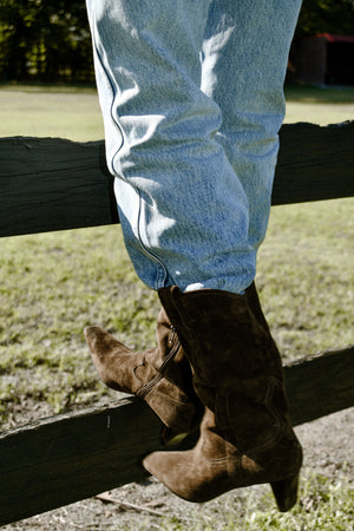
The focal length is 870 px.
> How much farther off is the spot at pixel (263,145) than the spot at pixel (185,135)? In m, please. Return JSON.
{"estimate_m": 0.18}
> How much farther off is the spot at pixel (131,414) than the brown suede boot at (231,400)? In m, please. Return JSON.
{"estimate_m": 0.27}
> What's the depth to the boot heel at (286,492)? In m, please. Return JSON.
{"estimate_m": 1.33}
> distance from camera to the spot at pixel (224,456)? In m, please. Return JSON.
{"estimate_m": 1.26}
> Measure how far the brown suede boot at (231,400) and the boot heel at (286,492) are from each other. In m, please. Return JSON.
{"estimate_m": 0.21}
